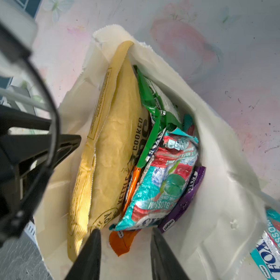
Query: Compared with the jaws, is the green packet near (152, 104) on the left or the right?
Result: Easy: right.
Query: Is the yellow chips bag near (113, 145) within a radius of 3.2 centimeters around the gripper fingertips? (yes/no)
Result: No
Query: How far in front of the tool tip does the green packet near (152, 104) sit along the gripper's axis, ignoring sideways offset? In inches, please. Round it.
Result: Approximately 4 inches.
